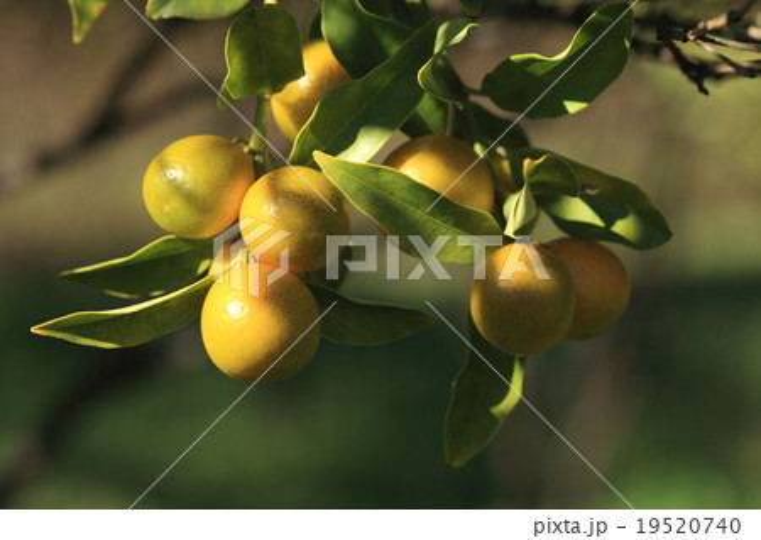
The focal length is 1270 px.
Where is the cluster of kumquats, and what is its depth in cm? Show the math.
Pixel: (320, 210)
Edge pixels: (144, 197), (628, 295)
Span in the image = √((628 - 144)² + (295 - 197)²) = 494 px
True span ≈ 11.0 cm
Depth = focal length · true span / span in the image = 1270 · 11.0 / 494 = 28.3 cm
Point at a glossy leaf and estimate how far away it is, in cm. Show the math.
Pixel: (408, 207)
Edge pixels: (315, 156), (499, 234)
Span in the image = √((499 - 315)² + (234 - 156)²) = 200 px
True span ≈ 4.3 cm
Depth = focal length · true span / span in the image = 1270 · 4.3 / 200 = 27.3 cm
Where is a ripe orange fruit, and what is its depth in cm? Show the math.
Pixel: (259, 325)
Edge pixels: (202, 312), (318, 339)
Span in the image = √((318 - 202)² + (339 - 312)²) = 119 px
True span ≈ 2.7 cm
Depth = focal length · true span / span in the image = 1270 · 2.7 / 119 = 28.8 cm
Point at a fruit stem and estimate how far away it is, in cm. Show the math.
Pixel: (259, 136)
Edge pixels: (257, 176), (261, 95)
Span in the image = √((261 - 257)² + (176 - 95)²) = 81 px
True span ≈ 1.9 cm
Depth = focal length · true span / span in the image = 1270 · 1.9 / 81 = 29.8 cm
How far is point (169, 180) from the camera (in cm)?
28.1
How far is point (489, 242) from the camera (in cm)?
28.2
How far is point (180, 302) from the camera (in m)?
0.288
